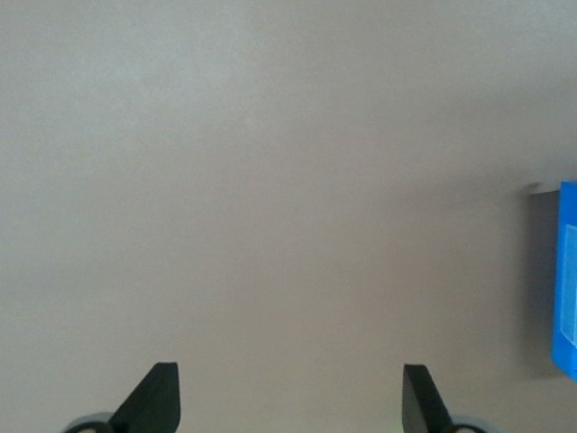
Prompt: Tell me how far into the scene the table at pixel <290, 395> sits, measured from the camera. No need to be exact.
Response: About 67 centimeters.

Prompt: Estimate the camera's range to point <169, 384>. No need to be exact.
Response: About 15 centimeters.

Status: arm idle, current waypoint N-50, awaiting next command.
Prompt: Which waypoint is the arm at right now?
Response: The arm is at waypoint N-50.

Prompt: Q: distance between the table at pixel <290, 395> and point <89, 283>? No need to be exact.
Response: About 32 centimeters.

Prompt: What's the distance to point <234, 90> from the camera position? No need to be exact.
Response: About 57 centimeters.

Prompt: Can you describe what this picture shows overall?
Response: The view is mostly a plain, pale greyish-beige surface with soft lighting. Two dark gripper fingers poke in from the bottom edge, and part of a bright blue object with a lighter blue panel is visible at the right edge. The blue object casts a dark shadow to its left.

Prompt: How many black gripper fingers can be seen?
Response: There are two black gripper fingers.

